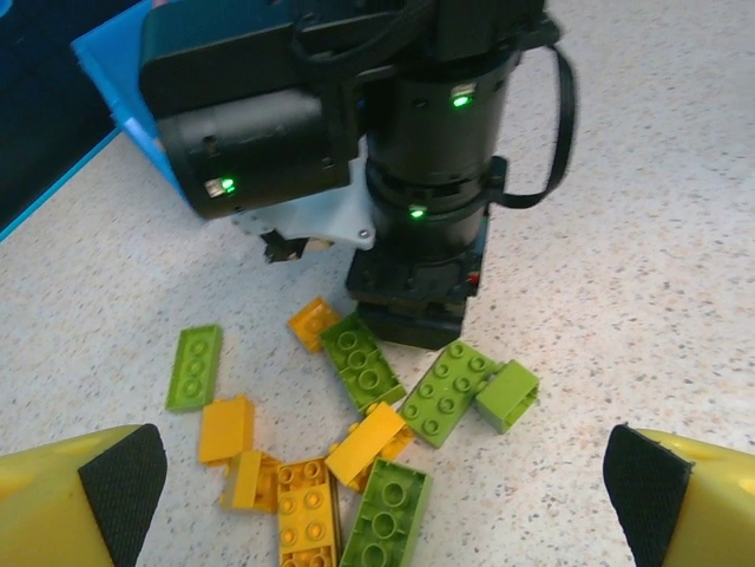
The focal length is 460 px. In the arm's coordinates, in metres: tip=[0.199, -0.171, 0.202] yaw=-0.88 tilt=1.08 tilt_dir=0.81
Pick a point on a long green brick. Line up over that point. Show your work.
Long green brick: pixel (368, 377)
Spot straight below the gripper: (467, 539)
Offset right in the image ≈ -0.052 m
Offset up in the image ≈ 0.091 m
Image right, in the arm's axes = (cos(yaw), sin(yaw)) = (cos(-0.88), sin(-0.88)) = (0.637, -0.771)
Image up, in the arm's axes = (-sin(yaw), cos(yaw)) = (0.771, 0.637)
Move = offset right * image right + offset up * image up = -0.052 * (0.637, -0.771) + 0.091 * (0.771, 0.637) = (0.037, 0.098) m
Target = tip + move = (0.199, -0.171) + (0.037, 0.098) = (0.236, -0.073) m
Length of the move = sqrt(0.037^2 + 0.098^2) = 0.105 m
Lined up before moving (within 0.02 m)? 0.105 >= 0.02, so no
